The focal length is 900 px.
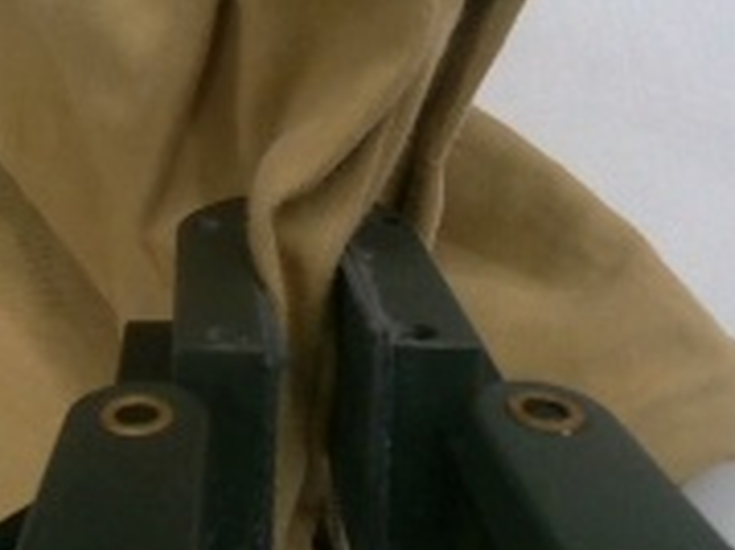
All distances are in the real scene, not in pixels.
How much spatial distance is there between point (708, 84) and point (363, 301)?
0.152 metres

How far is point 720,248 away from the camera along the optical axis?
0.185 metres

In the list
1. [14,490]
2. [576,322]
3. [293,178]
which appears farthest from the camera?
[576,322]

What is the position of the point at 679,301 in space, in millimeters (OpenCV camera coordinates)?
(51, 4, 162)

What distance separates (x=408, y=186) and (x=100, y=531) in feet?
0.189

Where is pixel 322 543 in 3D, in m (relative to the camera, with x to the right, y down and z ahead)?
(-0.005, 0.029, 0.098)

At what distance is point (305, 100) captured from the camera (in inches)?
3.48

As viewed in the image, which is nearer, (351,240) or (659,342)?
(351,240)

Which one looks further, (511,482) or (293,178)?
(293,178)

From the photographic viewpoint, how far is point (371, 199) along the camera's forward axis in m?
0.094

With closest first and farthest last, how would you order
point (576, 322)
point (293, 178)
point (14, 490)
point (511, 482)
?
1. point (511, 482)
2. point (293, 178)
3. point (14, 490)
4. point (576, 322)

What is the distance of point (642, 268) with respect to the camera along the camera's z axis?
163 mm

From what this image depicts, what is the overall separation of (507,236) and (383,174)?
6.9 centimetres

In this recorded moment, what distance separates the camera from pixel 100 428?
64 mm

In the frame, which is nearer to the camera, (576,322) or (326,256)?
(326,256)

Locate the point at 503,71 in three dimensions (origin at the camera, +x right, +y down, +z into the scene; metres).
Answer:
(0.030, -0.046, 0.209)

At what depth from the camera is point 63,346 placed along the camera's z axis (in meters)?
0.151

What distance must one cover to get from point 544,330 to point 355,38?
0.263 feet

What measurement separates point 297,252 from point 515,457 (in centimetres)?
3.2

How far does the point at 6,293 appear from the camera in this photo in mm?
155

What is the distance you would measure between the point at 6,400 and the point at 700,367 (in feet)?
0.370

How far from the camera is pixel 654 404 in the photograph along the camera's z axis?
15.0cm

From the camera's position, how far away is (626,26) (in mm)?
217
